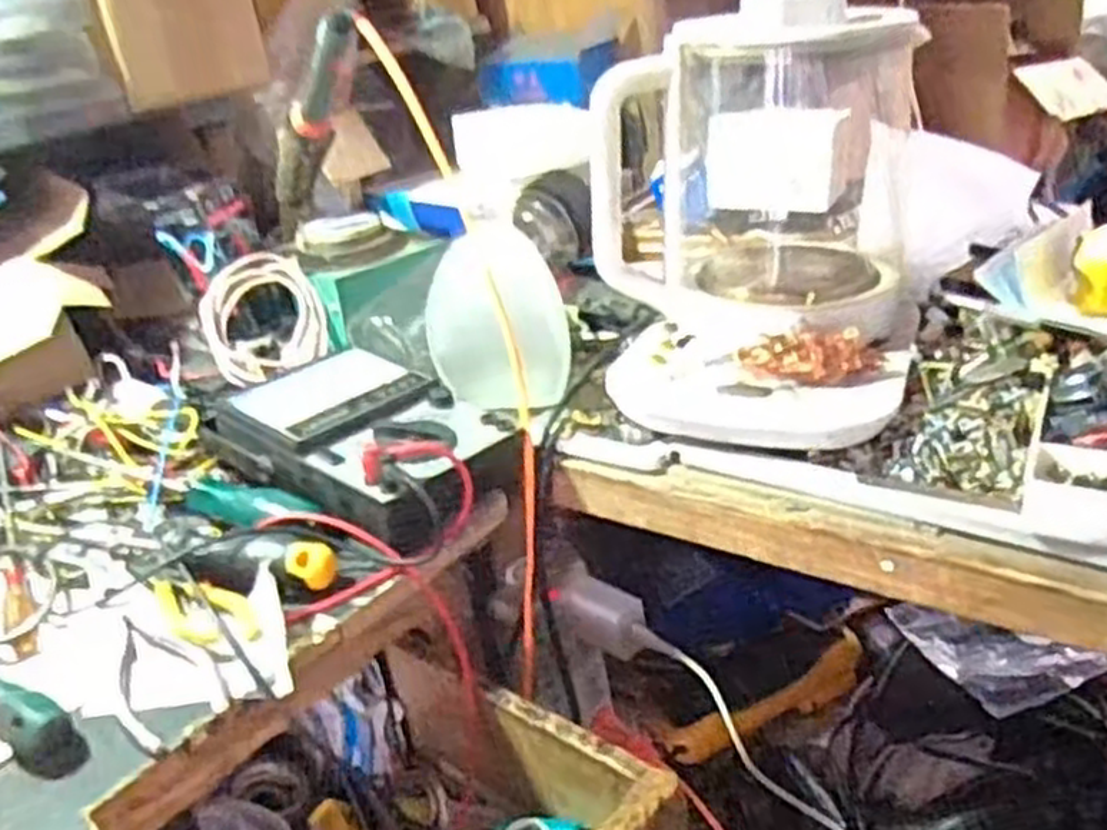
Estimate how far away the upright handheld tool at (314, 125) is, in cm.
70.6
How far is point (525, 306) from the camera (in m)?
0.593
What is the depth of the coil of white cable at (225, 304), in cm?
73.5
